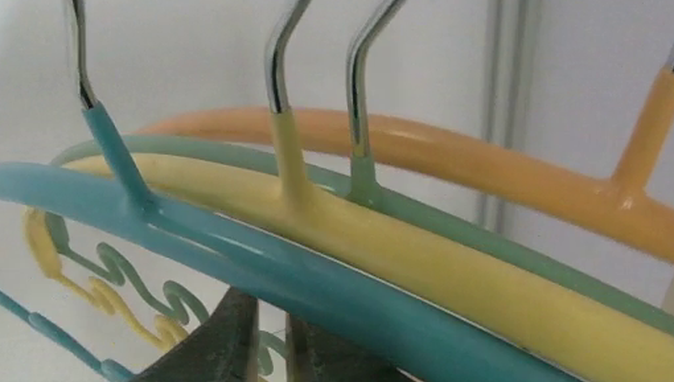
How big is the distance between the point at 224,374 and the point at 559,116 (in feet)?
1.585

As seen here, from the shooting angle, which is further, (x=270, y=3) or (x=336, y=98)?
(x=336, y=98)

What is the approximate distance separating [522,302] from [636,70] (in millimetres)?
375

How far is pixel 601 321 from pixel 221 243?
69 mm

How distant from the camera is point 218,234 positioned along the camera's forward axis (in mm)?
111

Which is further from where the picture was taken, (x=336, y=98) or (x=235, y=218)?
(x=336, y=98)

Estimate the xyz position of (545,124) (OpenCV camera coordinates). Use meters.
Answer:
(0.182, -0.058, 0.528)

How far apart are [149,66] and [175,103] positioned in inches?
1.56

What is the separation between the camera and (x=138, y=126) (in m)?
0.477

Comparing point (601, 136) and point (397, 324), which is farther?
point (601, 136)

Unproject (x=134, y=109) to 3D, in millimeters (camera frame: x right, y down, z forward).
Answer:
(-171, -69, 467)

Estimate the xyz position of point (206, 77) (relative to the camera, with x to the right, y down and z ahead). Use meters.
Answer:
(-0.110, -0.095, 0.474)

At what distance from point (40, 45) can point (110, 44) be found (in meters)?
0.052

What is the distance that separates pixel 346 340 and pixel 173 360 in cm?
3.0

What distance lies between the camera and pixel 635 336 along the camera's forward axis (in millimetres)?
98

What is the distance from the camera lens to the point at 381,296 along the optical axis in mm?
102

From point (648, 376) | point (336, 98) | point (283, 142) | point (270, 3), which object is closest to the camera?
point (648, 376)

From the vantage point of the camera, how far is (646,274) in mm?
477

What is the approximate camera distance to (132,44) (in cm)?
43.6

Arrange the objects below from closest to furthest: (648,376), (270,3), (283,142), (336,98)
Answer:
(648,376)
(283,142)
(270,3)
(336,98)

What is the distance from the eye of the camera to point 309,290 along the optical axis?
103 mm

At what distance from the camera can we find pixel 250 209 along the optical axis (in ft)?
0.390

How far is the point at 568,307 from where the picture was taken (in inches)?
3.95
